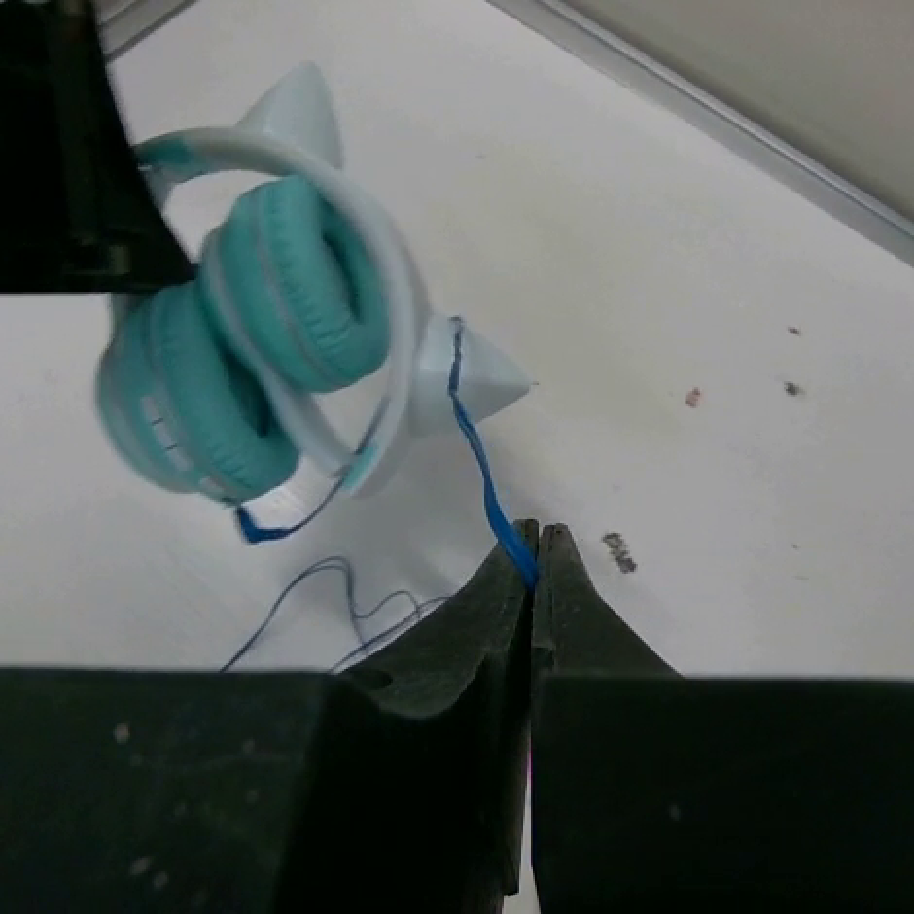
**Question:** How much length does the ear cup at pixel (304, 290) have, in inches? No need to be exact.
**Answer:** 3

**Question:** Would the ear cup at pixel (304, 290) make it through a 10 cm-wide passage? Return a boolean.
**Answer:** True

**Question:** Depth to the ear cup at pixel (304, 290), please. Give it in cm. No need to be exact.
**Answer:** 28

